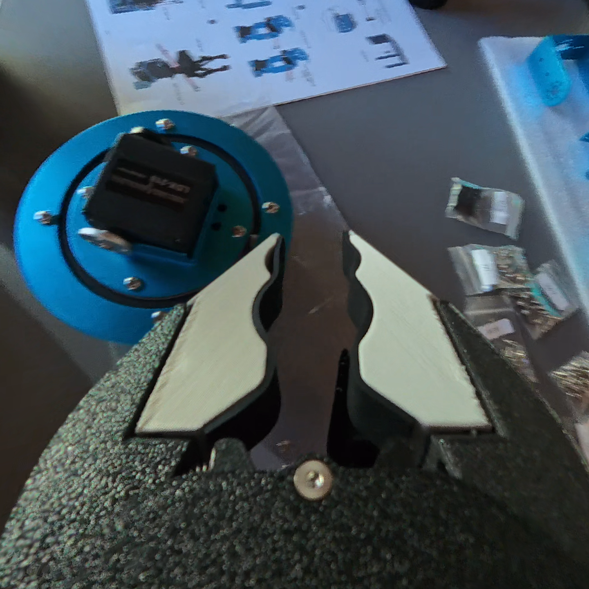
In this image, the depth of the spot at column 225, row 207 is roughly 16.2 centimetres.
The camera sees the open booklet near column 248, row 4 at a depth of 28.7 centimetres.
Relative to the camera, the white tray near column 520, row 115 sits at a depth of 27.5 centimetres.
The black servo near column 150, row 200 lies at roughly 13.5 centimetres from the camera.
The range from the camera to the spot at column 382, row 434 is 7.2 centimetres.
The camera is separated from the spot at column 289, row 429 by 21.0 centimetres.
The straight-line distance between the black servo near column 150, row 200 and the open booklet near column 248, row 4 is 27.6 centimetres.
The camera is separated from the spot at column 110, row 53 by 26.7 centimetres.
